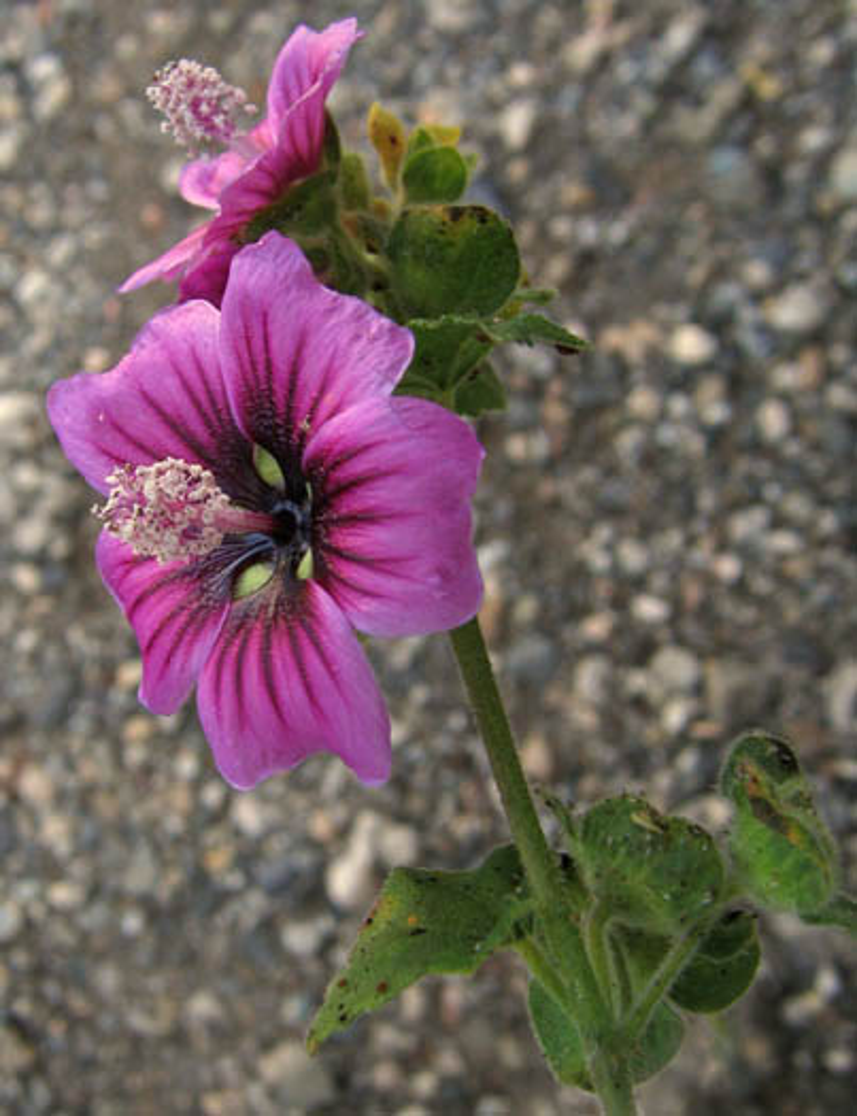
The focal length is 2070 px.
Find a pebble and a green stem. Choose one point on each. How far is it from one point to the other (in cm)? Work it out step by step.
Pebble: pixel (356, 866), depth ~ 31.1 cm
Green stem: pixel (507, 764), depth ~ 16.8 cm
Offset across the image ~ 3.4 cm
Depth offset = 31.1 - 16.8 = 14.3 cm
Straight-line distance = sqrt(offset across the image**2 + depth offset**2) = sqrt(3.4**2 + 14.3**2) = 14.7 cm
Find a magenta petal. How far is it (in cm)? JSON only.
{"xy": [396, 515], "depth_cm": 15.8}
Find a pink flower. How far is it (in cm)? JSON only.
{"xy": [275, 509], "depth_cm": 17.8}
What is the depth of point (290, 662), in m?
0.167
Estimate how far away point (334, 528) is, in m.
0.167
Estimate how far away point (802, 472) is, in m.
0.312
